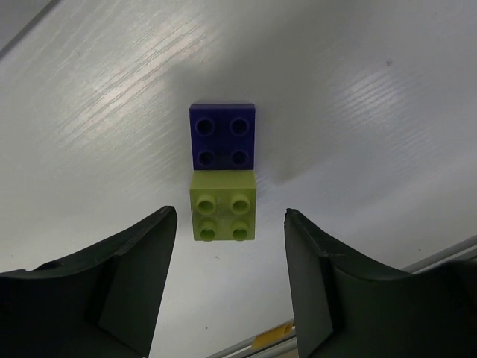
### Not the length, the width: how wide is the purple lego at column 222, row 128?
Maybe 3.0 centimetres.

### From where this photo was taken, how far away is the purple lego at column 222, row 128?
Somewhere near 14.1 centimetres.

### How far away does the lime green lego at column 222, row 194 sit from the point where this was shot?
About 13.7 centimetres from the camera.

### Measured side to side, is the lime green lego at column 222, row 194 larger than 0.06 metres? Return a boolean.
false

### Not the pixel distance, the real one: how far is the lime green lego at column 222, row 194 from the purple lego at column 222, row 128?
Roughly 3.2 centimetres in a straight line.

